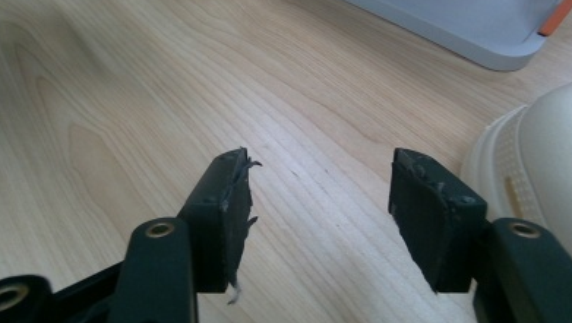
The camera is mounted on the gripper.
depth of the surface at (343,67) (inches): 8.3
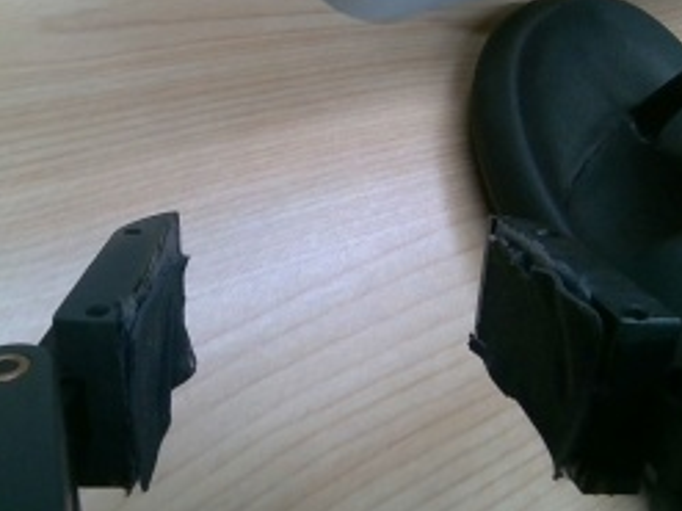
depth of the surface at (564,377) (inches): 3.3
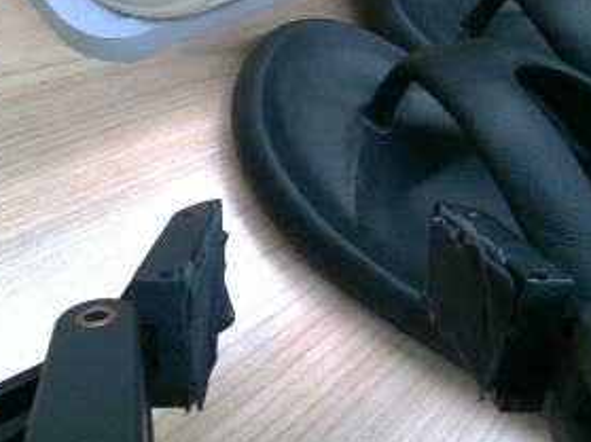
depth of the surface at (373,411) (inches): 6.1
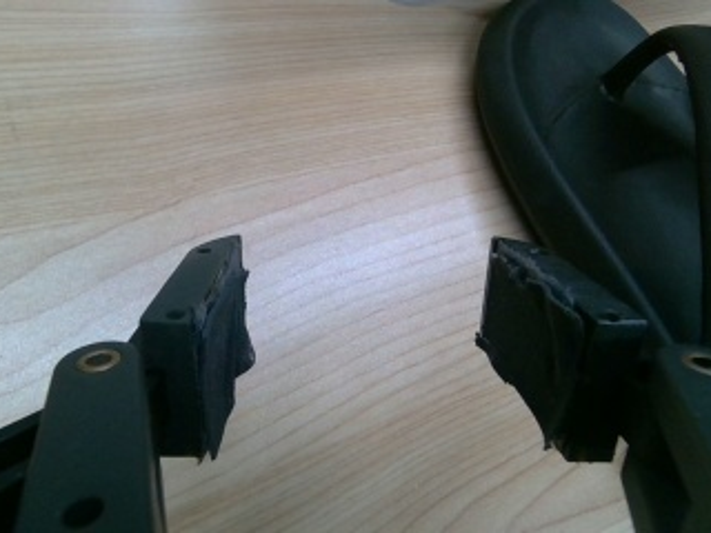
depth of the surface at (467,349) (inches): 6.6
